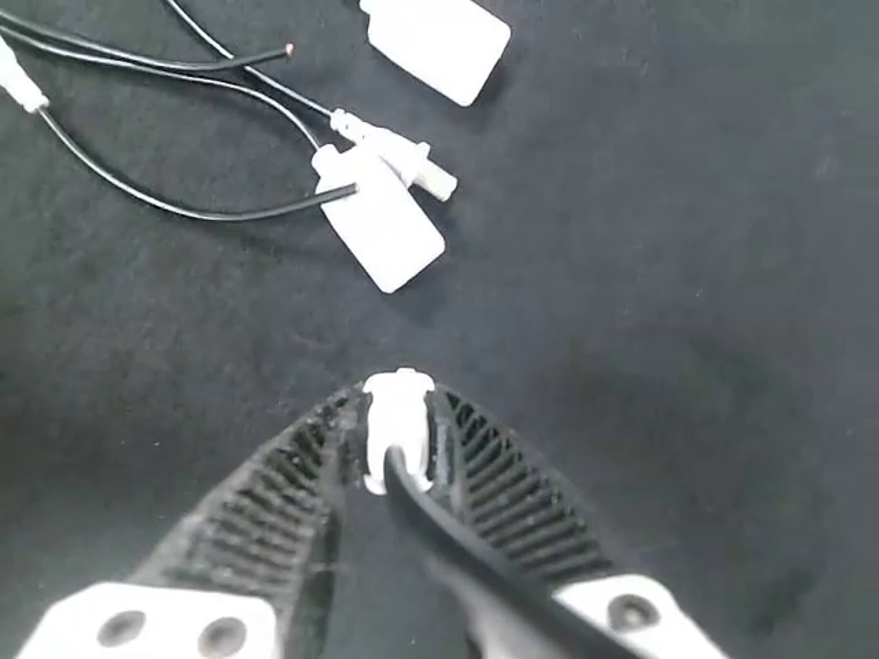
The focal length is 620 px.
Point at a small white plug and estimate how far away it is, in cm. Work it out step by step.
Pixel: (404, 398)
Opposite edges: (367, 432), (429, 431)
Apparent span = √((429 − 367)² + (432 − 431)²) = 62 px
True span ≈ 1.2 cm
Distance = focal length × true span ÷ apparent span = 620 × 1.2 ÷ 62 = 12.0 cm
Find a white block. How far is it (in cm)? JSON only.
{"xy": [436, 41], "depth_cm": 23.3}
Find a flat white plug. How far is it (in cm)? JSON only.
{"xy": [381, 227], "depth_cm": 22.3}
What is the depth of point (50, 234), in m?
0.219
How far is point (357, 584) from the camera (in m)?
0.239
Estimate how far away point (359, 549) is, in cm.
24.0
